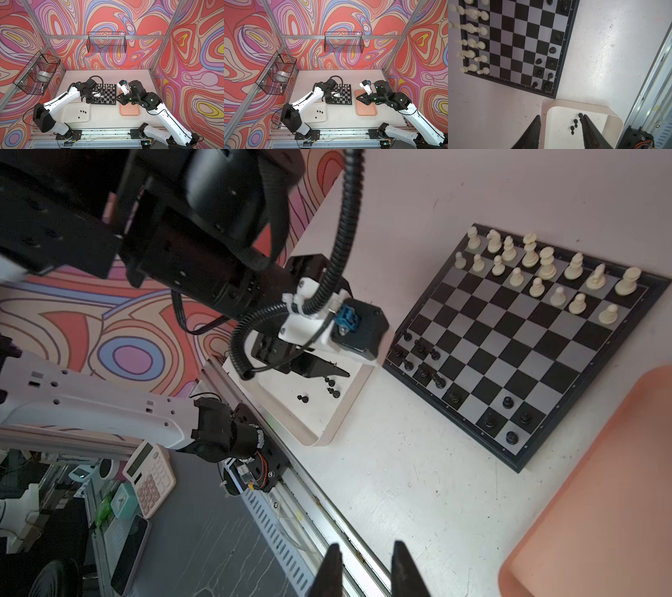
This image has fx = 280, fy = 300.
fingertip-to-pink tray at pixel x=670, y=517 distance - 339 mm
